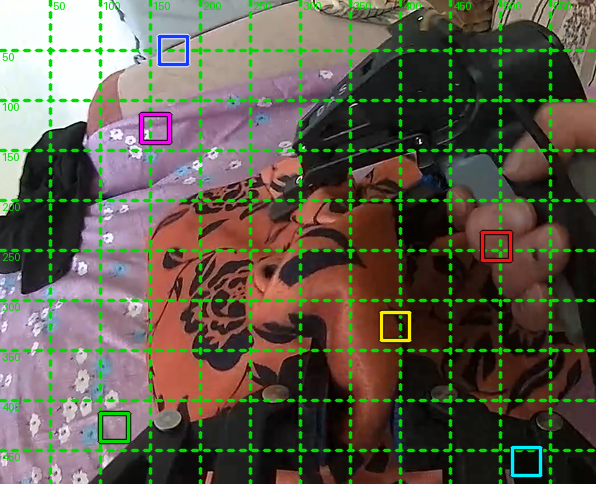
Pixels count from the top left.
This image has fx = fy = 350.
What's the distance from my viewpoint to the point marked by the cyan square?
5.4 cm.
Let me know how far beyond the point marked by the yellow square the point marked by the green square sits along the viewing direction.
16.3 cm.
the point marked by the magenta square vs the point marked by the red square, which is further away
The point marked by the magenta square.
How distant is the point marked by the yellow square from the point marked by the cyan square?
5.1 cm.
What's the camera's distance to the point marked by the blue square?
63.3 cm.
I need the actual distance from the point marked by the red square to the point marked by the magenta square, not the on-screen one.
61.3 cm.
